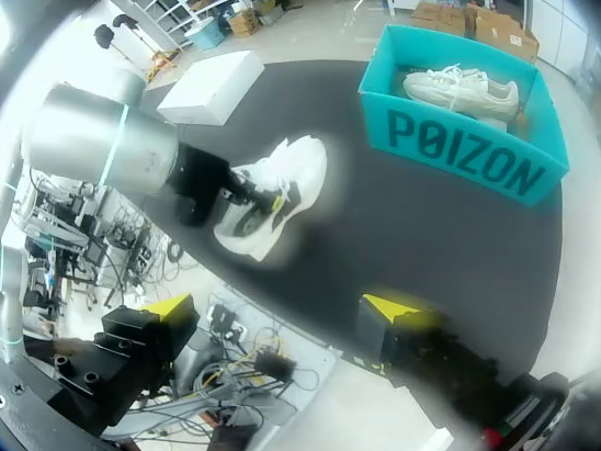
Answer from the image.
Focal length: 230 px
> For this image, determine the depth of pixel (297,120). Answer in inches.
21.9 inches.
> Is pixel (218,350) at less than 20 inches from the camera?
No.
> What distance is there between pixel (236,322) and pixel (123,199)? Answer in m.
2.079 metres.
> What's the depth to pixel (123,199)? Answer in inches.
81.4 inches.
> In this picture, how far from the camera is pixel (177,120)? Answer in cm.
76.0 centimetres.
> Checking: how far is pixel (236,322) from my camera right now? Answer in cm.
113.3 centimetres.
